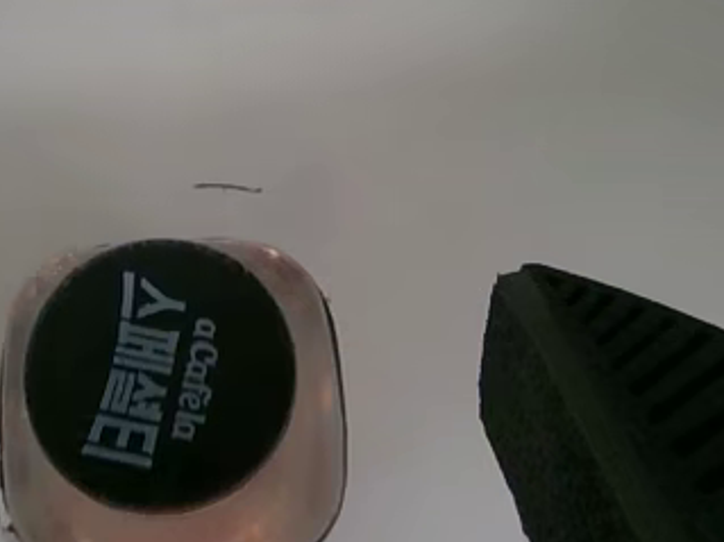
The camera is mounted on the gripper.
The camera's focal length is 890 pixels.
the surface at (119, 200) distance to camera: 11.6 inches
the surface at (434, 509) distance to camera: 11.4 inches
the surface at (554, 132) distance to camera: 12.8 inches
the surface at (414, 368) distance to camera: 11.7 inches
the surface at (380, 468) distance to camera: 11.3 inches
the surface at (37, 187) distance to camera: 11.4 inches
estimated depth of the surface at (212, 23): 12.4 inches
